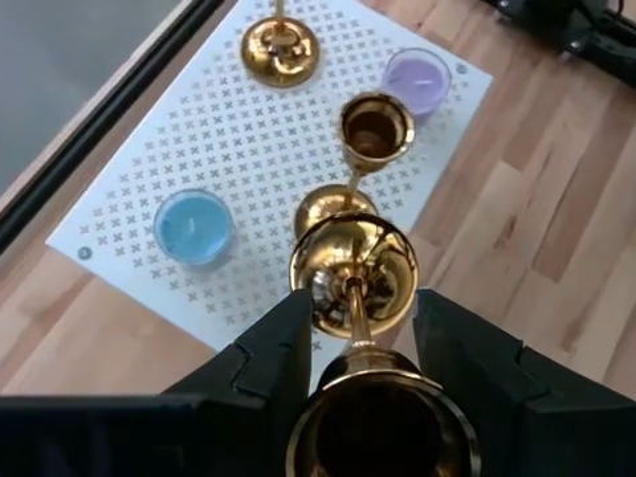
Can you tell if the brass candle stick holder located at [351, 269] is closer to the camera than the white rack located at [228, 158]? Yes or no?
Yes
Tell me how much more distant the point at [97, 237] is than the point at [302, 384]. (in cm)
~23.1 cm
In this picture, how far from the camera is the point at [490, 48] (cm)?
~57.2 cm
If you measured straight from the white rack located at [228, 158] to the brass candle stick holder located at [351, 269] with a ruler, what would you get (cm)?
~23.6 cm
Report the depth value at the point at [130, 155]. (in cm)
~33.8 cm
Quick one: depth of the point at [375, 33] (cm)?
~38.1 cm
How distant is the point at [302, 384] from the point at [461, 293] (cm)?
~43.4 cm
Along the viewing direction, how far away is the point at [461, 293] (cm)?
~48.7 cm
